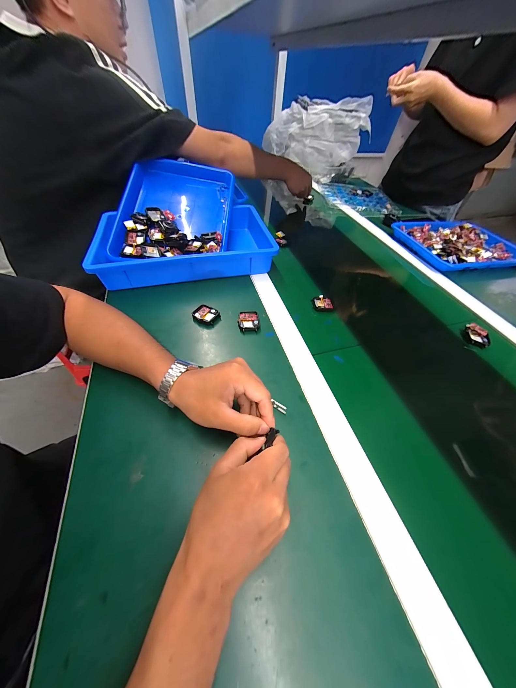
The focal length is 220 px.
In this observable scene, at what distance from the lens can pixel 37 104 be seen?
46.6 cm

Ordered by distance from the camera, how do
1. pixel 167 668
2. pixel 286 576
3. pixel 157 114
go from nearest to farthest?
1. pixel 167 668
2. pixel 286 576
3. pixel 157 114

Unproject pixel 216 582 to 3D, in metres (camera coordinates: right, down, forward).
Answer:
(-0.031, 0.176, 0.161)

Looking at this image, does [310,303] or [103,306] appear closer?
[103,306]

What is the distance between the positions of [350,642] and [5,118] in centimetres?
101.8

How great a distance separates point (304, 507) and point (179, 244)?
0.508 metres

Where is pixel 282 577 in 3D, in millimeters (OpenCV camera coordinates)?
(23, 218, 203)

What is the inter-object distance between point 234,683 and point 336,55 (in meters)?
1.461

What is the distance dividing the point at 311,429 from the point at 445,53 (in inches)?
47.94

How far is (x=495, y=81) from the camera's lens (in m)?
0.568

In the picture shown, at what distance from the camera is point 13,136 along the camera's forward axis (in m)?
0.493

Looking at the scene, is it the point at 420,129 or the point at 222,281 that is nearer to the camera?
the point at 222,281

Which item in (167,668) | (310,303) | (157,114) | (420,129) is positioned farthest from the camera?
(420,129)

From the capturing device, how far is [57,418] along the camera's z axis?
3.105ft

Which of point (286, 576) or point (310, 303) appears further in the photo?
point (310, 303)

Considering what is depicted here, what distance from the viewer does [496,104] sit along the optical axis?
58.2 centimetres

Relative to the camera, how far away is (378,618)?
7.52 inches

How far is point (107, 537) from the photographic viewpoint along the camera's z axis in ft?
0.694

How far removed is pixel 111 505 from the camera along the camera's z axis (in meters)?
0.228

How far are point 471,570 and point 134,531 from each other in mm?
374

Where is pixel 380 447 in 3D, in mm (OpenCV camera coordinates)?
(188, 160, 336)

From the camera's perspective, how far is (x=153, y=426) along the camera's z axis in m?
0.279

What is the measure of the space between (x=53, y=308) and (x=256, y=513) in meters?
0.336
